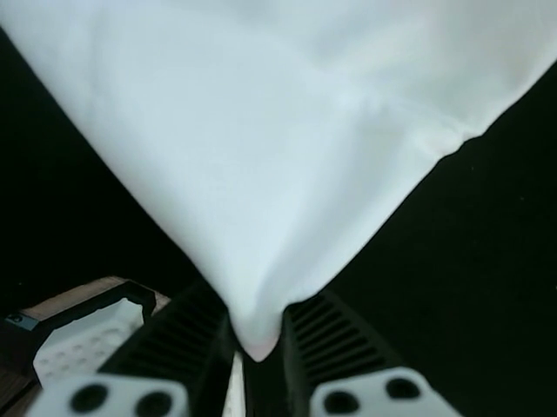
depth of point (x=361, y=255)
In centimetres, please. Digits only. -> 17.4
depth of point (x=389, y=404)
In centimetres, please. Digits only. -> 7.8
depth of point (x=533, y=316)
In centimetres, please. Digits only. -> 18.5
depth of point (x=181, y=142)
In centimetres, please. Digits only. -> 15.4
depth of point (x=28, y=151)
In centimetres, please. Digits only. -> 16.0
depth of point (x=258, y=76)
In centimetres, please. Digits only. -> 15.0
